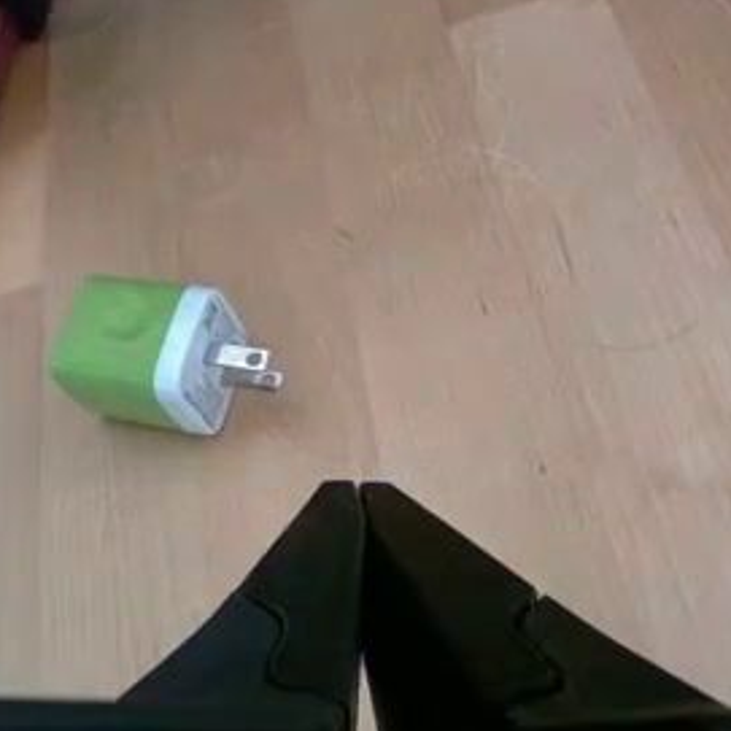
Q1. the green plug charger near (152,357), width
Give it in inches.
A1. approx. 1.5 inches

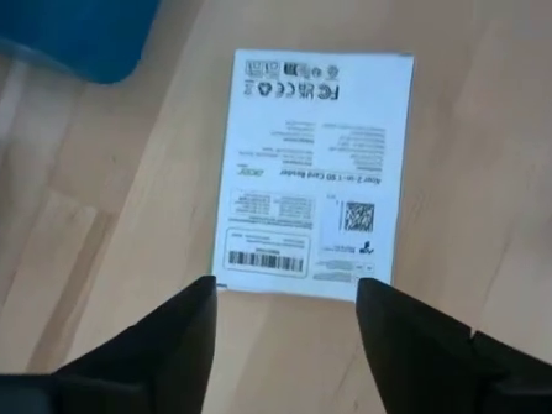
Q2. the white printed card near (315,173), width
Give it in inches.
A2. approx. 3.3 inches

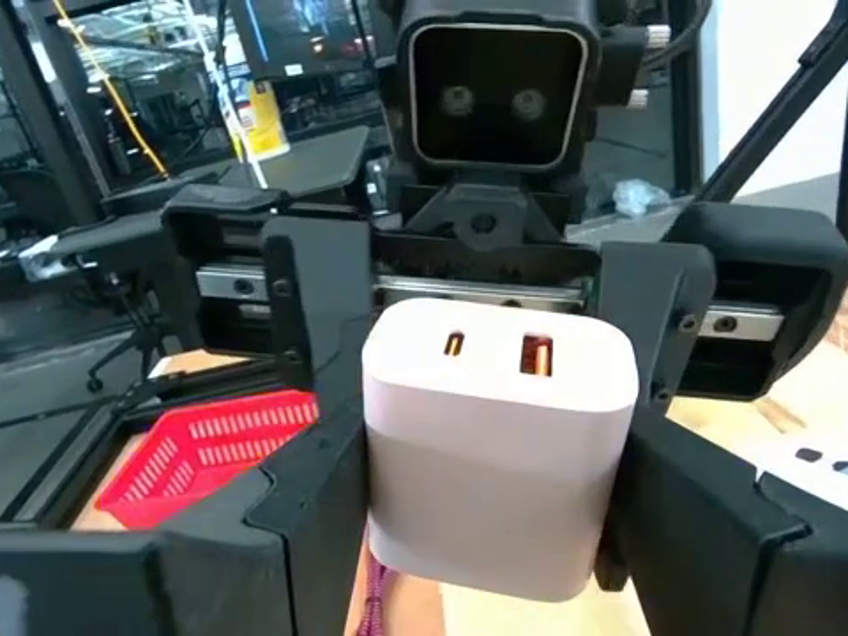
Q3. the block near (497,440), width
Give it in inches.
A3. approx. 1.5 inches

